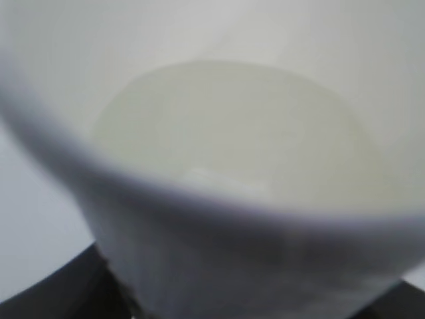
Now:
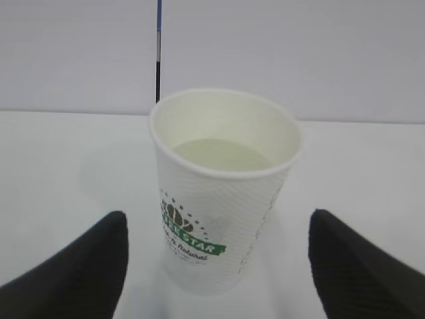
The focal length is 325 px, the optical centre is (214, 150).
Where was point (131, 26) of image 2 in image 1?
out of view
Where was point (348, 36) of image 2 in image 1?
out of view
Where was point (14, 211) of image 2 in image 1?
out of view
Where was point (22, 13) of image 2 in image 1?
out of view
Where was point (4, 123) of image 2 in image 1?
out of view
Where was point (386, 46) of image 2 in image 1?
out of view
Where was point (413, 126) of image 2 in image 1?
out of view
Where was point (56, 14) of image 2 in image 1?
out of view
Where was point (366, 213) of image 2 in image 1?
out of view
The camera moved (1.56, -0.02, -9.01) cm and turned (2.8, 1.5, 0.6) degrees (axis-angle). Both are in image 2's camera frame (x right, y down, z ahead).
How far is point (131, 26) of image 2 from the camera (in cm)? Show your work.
In image 1: out of view, so can't triangulate
Estimated depth ≈ 40.1 cm
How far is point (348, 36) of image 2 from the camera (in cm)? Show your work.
In image 1: out of view, so can't triangulate
Estimated depth ≈ 45.2 cm
